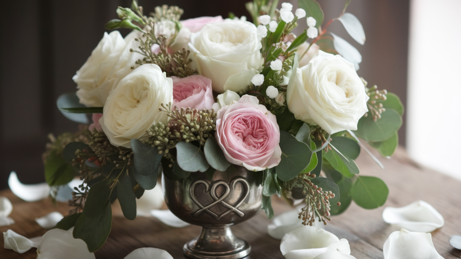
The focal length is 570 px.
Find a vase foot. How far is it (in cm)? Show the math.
Position in the image: (216, 245)
Edge pixels: (184, 245), (249, 244)
Span in the image = √((249 - 184)² + (245 - 244)²) = 65 px
Physical span ≈ 8.8 cm
Depth = focal length · physical span / span in the image = 570 · 8.8 / 65 = 77.2 cm
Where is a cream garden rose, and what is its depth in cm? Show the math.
Position in the image: (136, 104)
Edge pixels: (109, 139), (160, 70)
Span in the image = √((160 - 109)² + (139 - 70)²) = 86 px
Physical span ≈ 10.2 cm
Depth = focal length · physical span / span in the image = 570 · 10.2 / 86 = 67.6 cm
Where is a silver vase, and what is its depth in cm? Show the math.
Position in the image: (215, 209)
Edge pixels: (202, 258), (231, 164)
Span in the image = √((231 - 202)² + (258 - 164)²) = 98 px
Physical span ≈ 12.2 cm
Depth = focal length · physical span / span in the image = 570 · 12.2 / 98 = 71.0 cm
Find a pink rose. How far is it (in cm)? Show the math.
Position in the image: (248, 135)
Edge pixels: (231, 104), (268, 167)
Span in the image = √((268 - 231)² + (167 - 104)²) = 73 px
Physical span ≈ 8.3 cm
Depth = focal length · physical span / span in the image = 570 · 8.3 / 73 = 64.8 cm
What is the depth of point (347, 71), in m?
0.679
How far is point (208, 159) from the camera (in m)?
0.640
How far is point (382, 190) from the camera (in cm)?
80.5
